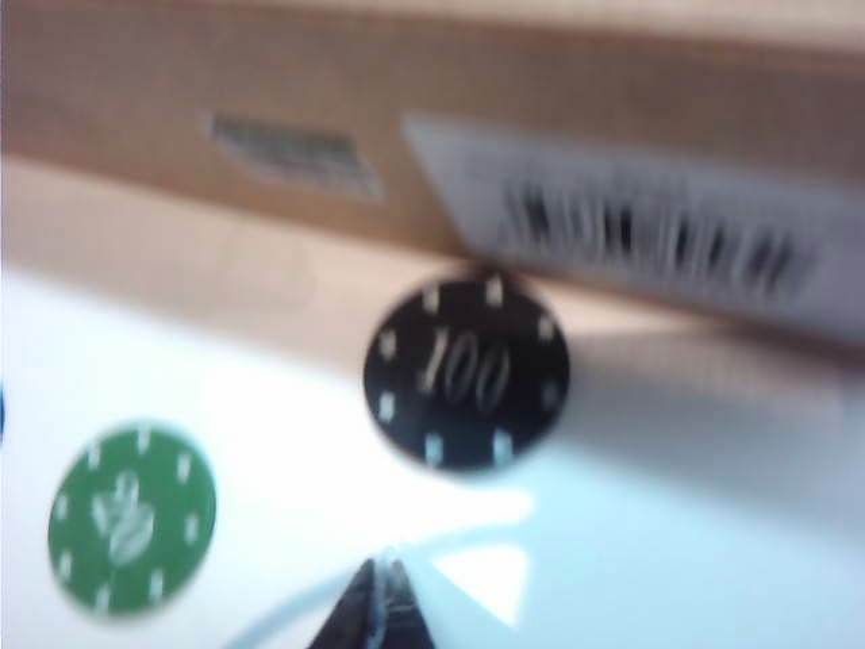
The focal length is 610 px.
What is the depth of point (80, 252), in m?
0.151
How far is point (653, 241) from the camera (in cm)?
8.2
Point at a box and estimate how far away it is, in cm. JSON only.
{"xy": [662, 149], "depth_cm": 6.2}
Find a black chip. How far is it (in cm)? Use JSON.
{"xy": [466, 372], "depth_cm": 11.3}
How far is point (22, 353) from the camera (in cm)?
14.7
